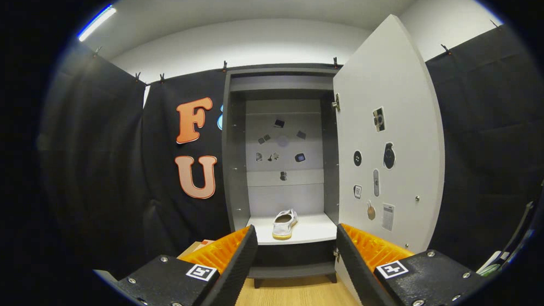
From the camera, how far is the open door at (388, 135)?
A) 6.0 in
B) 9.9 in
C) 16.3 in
B
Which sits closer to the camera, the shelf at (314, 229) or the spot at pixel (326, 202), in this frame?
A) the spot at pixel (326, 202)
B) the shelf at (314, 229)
B
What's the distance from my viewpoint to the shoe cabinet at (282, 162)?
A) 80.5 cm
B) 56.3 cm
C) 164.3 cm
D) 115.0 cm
A
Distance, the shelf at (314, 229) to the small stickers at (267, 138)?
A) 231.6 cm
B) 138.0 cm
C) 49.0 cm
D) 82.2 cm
C
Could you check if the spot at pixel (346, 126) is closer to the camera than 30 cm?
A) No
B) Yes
A
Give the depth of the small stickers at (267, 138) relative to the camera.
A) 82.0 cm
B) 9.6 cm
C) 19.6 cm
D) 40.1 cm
A
